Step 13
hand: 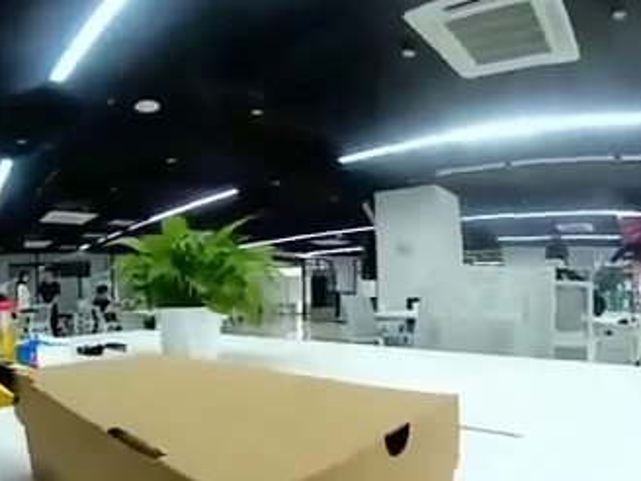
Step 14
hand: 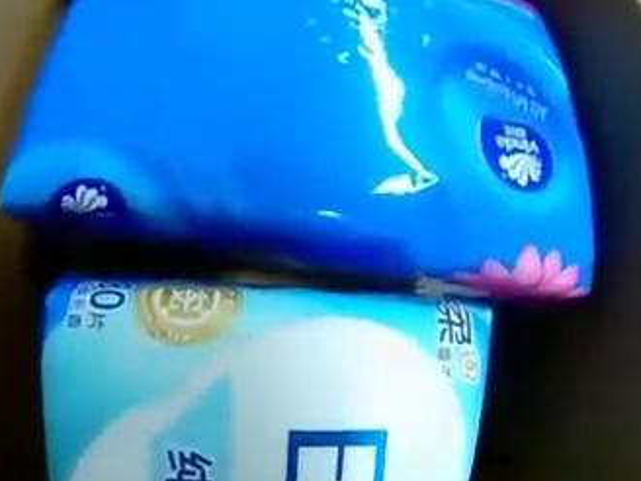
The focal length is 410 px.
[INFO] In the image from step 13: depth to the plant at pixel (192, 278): 3 ft
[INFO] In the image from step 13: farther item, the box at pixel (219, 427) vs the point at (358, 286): the point at (358, 286)
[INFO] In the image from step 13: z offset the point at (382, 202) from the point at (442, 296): 14 ft
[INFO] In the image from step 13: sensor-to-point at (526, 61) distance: 8 ft
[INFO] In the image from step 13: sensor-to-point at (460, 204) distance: 18 ft
